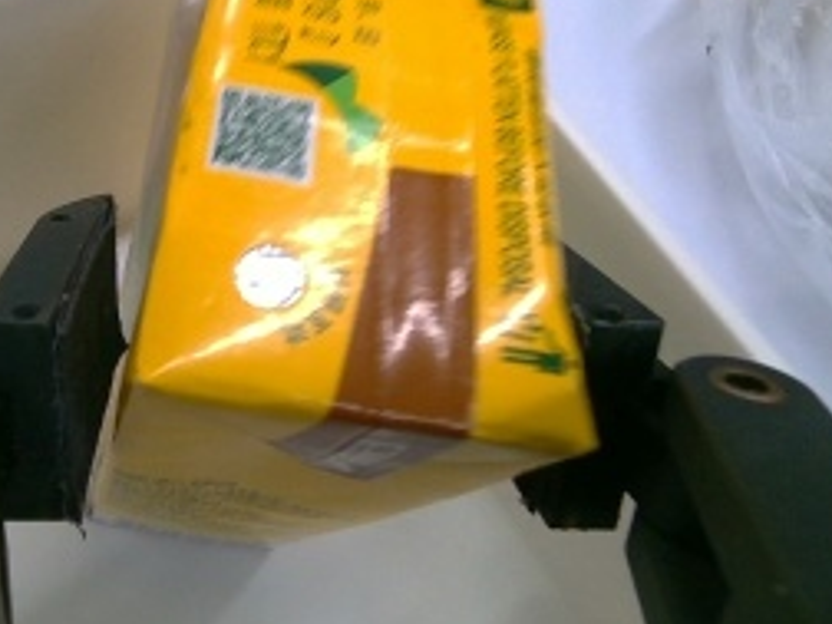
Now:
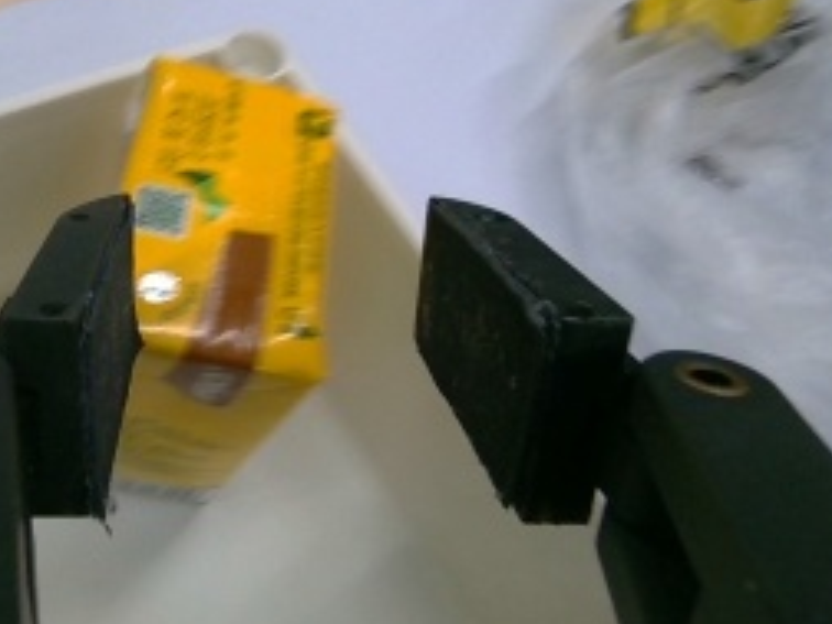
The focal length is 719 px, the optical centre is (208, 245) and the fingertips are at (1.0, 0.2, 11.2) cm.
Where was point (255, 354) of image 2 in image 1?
[465, 406]
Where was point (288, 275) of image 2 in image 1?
[504, 253]
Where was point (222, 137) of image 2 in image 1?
[359, 6]
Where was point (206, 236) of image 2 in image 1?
[347, 179]
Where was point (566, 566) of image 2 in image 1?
out of view
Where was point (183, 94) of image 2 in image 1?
out of view
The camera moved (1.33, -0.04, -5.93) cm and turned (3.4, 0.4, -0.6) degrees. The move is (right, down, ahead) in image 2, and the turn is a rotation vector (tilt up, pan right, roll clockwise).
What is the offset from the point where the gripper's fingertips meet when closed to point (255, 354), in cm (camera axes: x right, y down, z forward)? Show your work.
Same point in image 1: (465, 406)
Lens distortion: small
Without the rotation = (465, 406) rotated by (-3.4, -0.4, 0.6) degrees = (461, 454)
Shift in x = 461 − 255 = 206 px
Pixels from centre = 461 − 208 = 253 px
Depth = (focal length × move right − pixels from centre × move ahead) / shift = (719 × 1.33 − 253 × (-5.93)) / 206 = (956.27 − (-1500.29)) / 206 = 2456.56 / 206 = 11.9 cm
Right of the camera = (x − centre x) × depth / focal length = (255 − 208) × 11.9 / 719 = 0.8 cm
Down from the camera = (y − centre y) × depth / focal length = (354 − 245) × 11.9 / 719 = 1.8 cm
From the fingertips = (right, down, depth) − fingertips = (0.8, 1.8, 11.9) − (1.0, 0.2, 11.2) = (-0.2, 1.6, 0.7) cm
Between the fingers? maybe
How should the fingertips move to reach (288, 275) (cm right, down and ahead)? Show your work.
Same point in image 1: (504, 253)
Lens distortion: small
Without the rotation = (504, 253) rotated by (-3.4, -0.4, 0.6) degrees = (499, 299)
Shift in x = 499 − 288 = 211 px
Pixels from centre = 499 − 208 = 291 px
Depth = (focal length × move right − pixels from centre × move ahead) / shift = (719 × 1.33 − 291 × (-5.93)) / 211 = (956.27 − (-1725.63)) / 211 = 2681.9 / 211 = 12.7 cm
Right of the camera = (x − centre x) × depth / focal length = (288 − 208) × 12.7 / 719 = 1.4 cm
Down from the camera = (y − centre y) × depth / focal length = (275 − 245) × 12.7 / 719 = 0.5 cm
From the fingertips = (right, down, depth) − fingertips = (1.4, 0.5, 12.7) − (1.0, 0.2, 11.2) = (0.4, 0.3, 1.5) cm
Between the fingers? maybe
